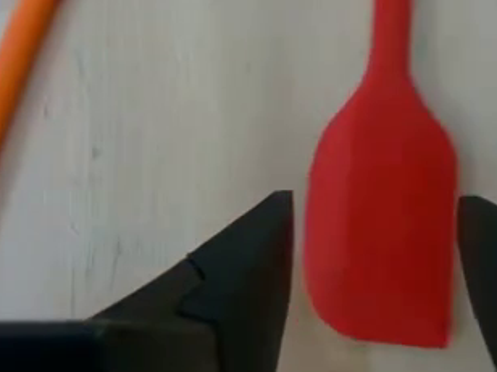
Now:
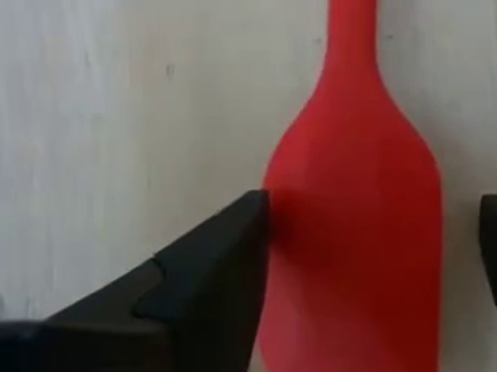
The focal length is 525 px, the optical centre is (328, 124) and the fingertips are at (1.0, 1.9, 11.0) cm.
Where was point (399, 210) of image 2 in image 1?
[420, 188]
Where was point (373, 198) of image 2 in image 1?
[400, 178]
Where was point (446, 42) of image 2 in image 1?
[467, 50]
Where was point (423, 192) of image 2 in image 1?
[442, 166]
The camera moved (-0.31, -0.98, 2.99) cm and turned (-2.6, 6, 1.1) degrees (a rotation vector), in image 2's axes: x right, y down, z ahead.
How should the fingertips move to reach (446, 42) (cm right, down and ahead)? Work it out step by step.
Match in image 1: (467, 50)
Lens distortion: small
With the camera's turn undone = (467, 50) rotated by (2.6, -6, -1.1) degrees = (409, 25)
Disparity in x = 409 − 446 = -37 px
Pixels from centre = 409 − 328 = 81 px
Depth = (focal length × move right − pixels from centre × move ahead) ÷ disparity = (525 × (-0.31) − 81 × 2.99) ÷ (-37) = (-162.75 − 242.19) ÷ (-37) = -404.94 ÷ (-37) = 10.9 cm
Right of the camera = (x − centre x) × depth ÷ focal length = (446 − 328) × 10.9 ÷ 525 = 2.4 cm
Down from the camera = (y − centre y) × depth ÷ focal length = (42 − 124) × 10.9 ÷ 525 = -1.7 cm
Offset = (right, down, depth) − fingertips = (2.4, -1.7, 10.9) − (1.0, 1.9, 11.0) = (1.4, -3.6, -0.1) cm
Between the fingers? no
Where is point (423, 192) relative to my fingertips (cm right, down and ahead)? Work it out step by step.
Match in image 1: (442, 166)
Lens distortion: small
With the camera's turn undone = (442, 166) rotated by (2.6, -6, -1.1) degrees = (386, 140)
Disparity in y = 140 − 192 = -52 px
Pixels from centre = 140 − 124 = 16 px
Depth = (focal length × move down − pixels from centre × move ahead) ÷ disparity = (525 × (-0.98) − 16 × 2.99) ÷ (-52) = (-514.5 − 47.84) ÷ (-52) = -562.34 ÷ (-52) = 10.8 cm
Right of the camera = (x − centre x) × depth ÷ focal length = (423 − 328) × 10.8 ÷ 525 = 2.0 cm
Down from the camera = (y − centre y) × depth ÷ focal length = (192 − 124) × 10.8 ÷ 525 = 1.4 cm
Offset = (right, down, depth) − fingertips = (2.0, 1.4, 10.8) − (1.0, 1.9, 11.0) = (1.0, -0.5, -0.2) cm
Between the fingers? yes
